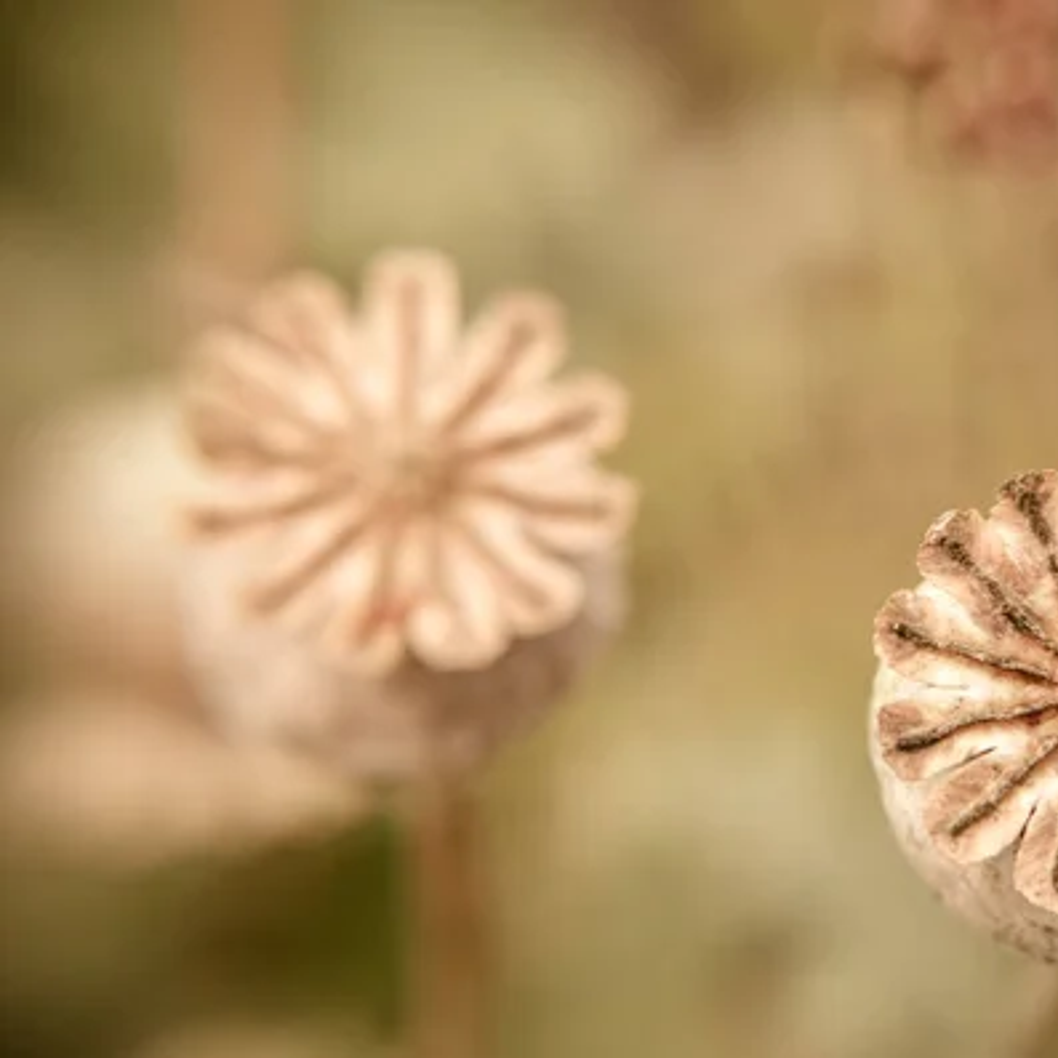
Give me the depth of the cream colored pod at (395, 521).
Approx. 23.3 centimeters

Along the viewing direction, how far away is the point at (515, 342)?
Approx. 24.1 centimeters

Which sits further from the lens, the point at (931, 774) or the point at (795, 742)?
The point at (795, 742)

Estimate the distance from the camera to the point at (968, 552).
Approx. 19.4 centimeters

